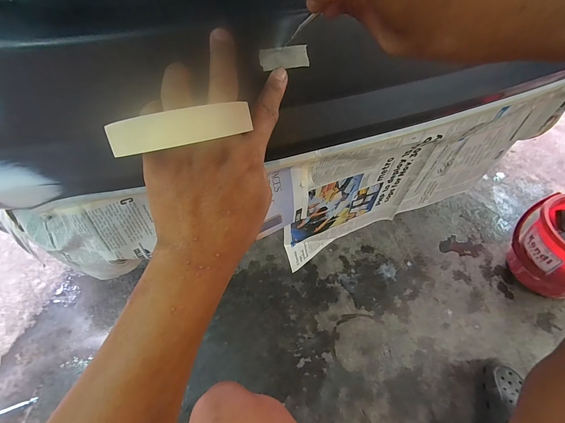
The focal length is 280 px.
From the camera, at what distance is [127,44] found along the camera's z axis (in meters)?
0.276

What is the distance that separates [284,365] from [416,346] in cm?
36.2

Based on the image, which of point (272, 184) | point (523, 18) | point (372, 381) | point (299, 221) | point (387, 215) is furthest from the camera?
point (372, 381)

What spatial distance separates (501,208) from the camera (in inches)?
41.15

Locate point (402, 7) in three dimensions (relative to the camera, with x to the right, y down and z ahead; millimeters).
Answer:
(55, -94, 129)

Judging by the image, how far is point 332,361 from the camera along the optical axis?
29.52 inches

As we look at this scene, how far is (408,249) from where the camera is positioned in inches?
37.33

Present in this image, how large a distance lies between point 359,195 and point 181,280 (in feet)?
1.299

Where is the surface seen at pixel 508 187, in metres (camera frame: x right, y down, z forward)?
(0.901, -0.098, 1.123)

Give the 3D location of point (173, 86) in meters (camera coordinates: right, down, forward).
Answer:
(-0.076, -0.087, 0.195)

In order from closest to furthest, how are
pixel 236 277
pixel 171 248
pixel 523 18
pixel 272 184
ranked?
pixel 523 18 < pixel 171 248 < pixel 272 184 < pixel 236 277

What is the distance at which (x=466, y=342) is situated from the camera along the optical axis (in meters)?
0.763

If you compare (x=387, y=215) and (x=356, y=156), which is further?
(x=387, y=215)

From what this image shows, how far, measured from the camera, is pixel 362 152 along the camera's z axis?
37.6 cm

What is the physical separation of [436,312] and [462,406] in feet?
0.739

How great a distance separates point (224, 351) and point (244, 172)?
0.730 meters

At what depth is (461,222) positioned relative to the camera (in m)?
1.018

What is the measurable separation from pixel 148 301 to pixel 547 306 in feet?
3.560

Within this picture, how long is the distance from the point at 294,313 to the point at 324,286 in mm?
127

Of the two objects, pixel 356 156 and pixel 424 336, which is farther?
pixel 424 336

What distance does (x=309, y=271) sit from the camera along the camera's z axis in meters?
0.917

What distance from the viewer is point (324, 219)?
53.2cm

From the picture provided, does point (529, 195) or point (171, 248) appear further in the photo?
point (529, 195)
